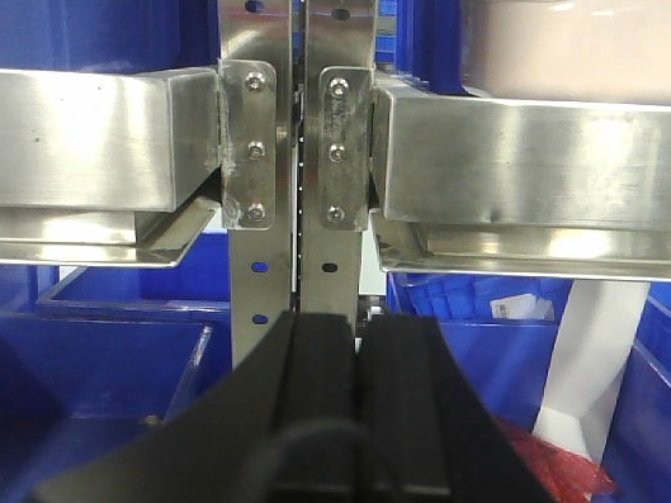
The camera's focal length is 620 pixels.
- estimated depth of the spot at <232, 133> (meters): 0.42
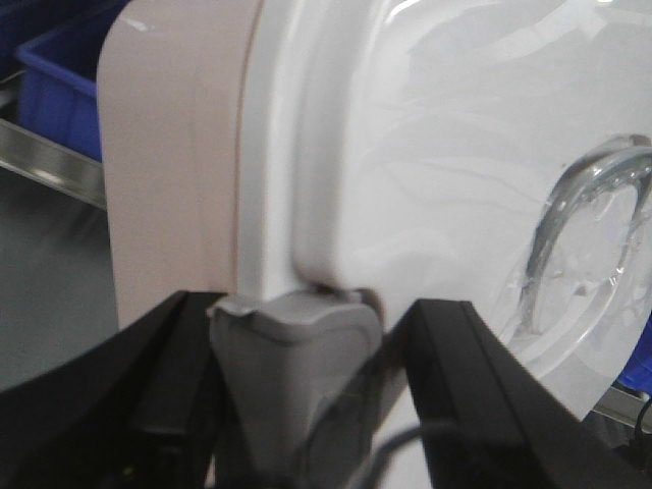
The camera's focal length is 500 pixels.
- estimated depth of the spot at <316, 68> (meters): 0.09
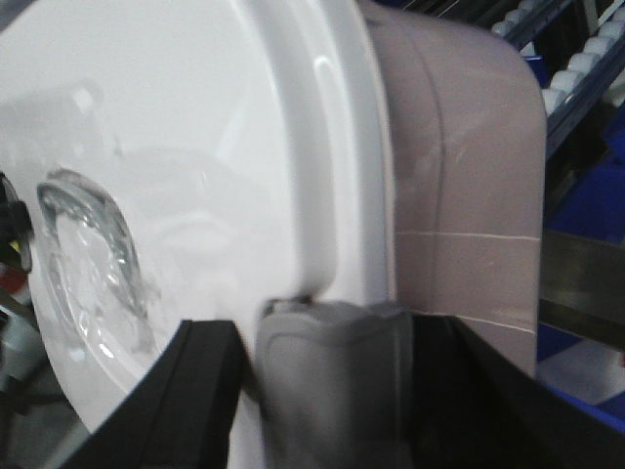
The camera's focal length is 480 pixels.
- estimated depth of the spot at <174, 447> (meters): 0.07
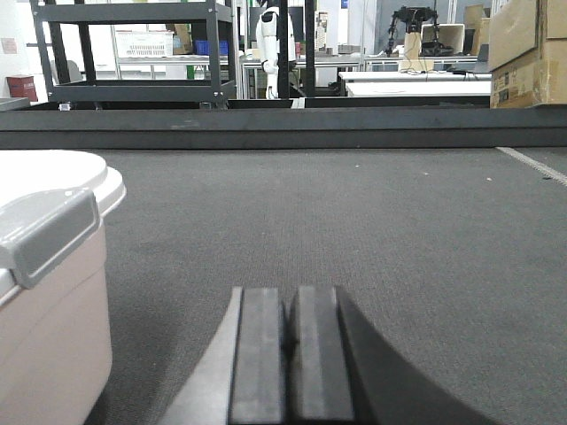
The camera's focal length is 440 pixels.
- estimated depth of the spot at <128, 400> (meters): 0.30
